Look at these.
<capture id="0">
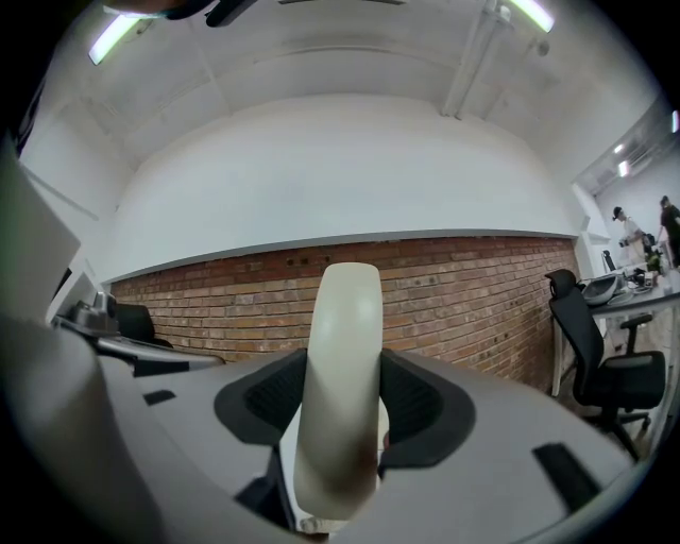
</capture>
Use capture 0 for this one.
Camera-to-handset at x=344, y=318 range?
0.112 m.
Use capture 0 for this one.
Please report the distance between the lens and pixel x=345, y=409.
0.088 m.
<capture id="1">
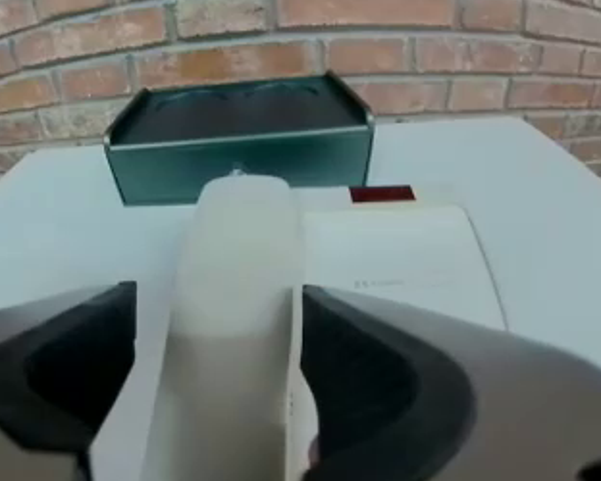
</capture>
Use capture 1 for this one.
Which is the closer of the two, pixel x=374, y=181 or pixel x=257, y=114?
Pixel x=257, y=114.
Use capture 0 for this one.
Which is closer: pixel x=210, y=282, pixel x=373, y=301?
Pixel x=373, y=301.
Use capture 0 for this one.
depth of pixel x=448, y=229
0.730 m.
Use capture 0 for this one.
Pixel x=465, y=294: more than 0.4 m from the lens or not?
Yes.
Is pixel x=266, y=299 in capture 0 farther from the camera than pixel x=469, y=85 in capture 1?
Yes.
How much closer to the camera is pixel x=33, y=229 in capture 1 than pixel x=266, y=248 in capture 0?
0.515 m.
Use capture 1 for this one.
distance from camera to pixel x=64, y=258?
0.215 m.
